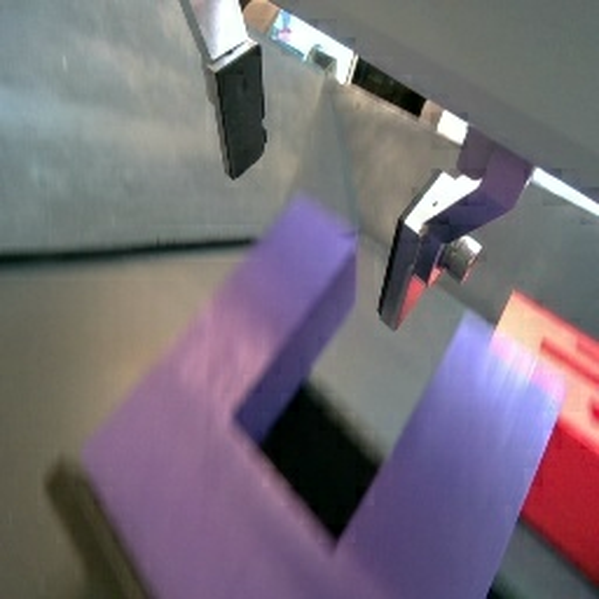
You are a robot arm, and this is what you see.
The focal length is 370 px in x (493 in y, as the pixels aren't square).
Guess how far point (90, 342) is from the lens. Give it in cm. 18.7 centimetres
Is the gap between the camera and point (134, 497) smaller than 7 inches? yes
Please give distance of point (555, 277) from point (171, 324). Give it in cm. 45.9 centimetres
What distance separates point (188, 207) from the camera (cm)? 30.9 centimetres
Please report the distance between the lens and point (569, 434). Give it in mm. 197 millimetres
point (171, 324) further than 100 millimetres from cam yes
